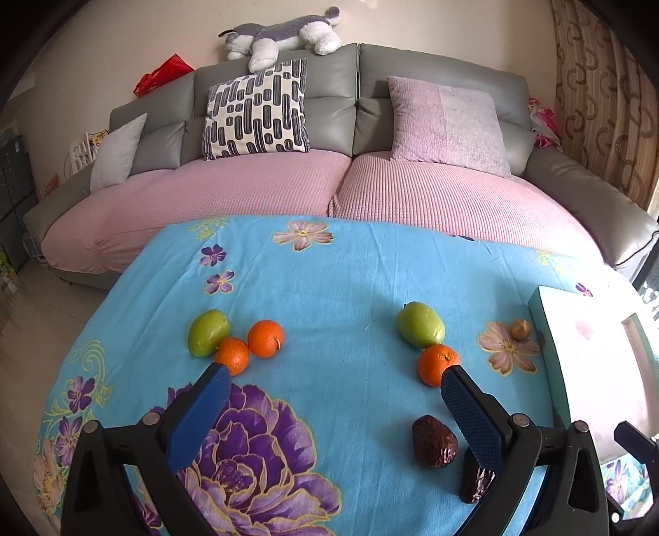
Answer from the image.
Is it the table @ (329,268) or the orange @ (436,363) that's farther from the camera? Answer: the table
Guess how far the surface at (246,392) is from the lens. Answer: 200 mm
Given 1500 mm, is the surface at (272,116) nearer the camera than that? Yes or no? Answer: yes
